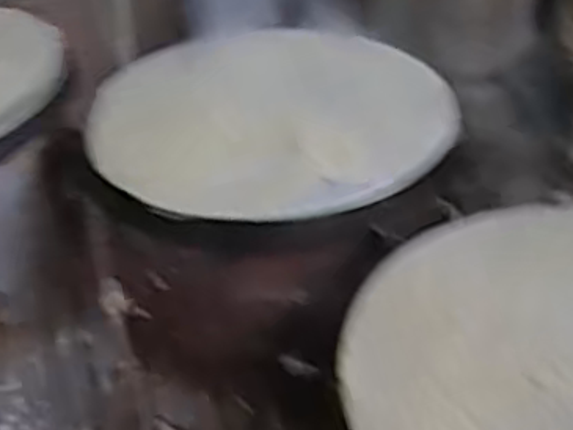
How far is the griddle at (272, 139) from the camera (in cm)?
95.5
